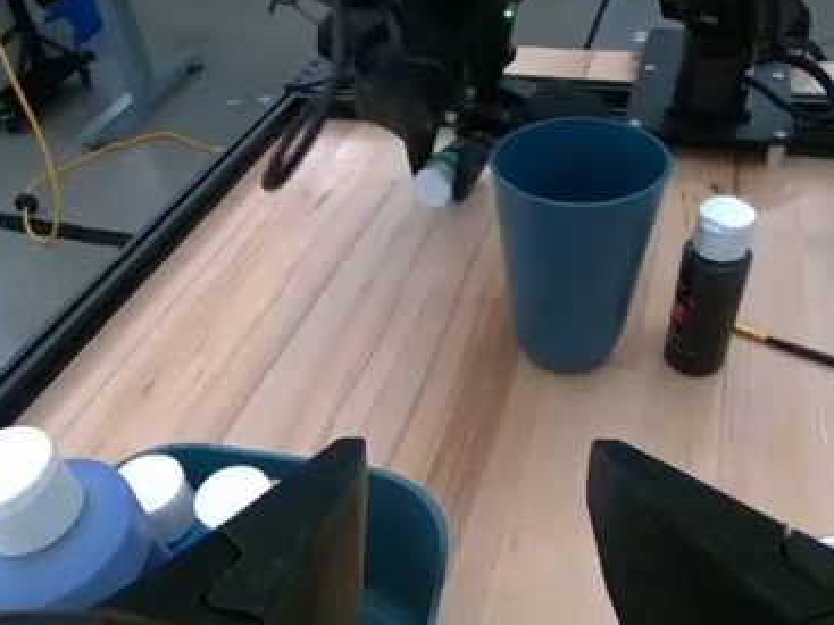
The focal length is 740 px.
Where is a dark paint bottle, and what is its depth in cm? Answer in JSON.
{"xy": [719, 248], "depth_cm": 35.7}
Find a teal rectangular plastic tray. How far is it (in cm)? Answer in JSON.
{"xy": [405, 539], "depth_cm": 28.8}
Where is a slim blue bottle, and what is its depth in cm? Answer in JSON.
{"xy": [57, 546], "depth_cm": 19.5}
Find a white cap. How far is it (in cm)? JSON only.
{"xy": [12, 487], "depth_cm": 18.2}
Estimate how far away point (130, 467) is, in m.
0.265
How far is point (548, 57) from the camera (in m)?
0.727
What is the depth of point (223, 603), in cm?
6.1
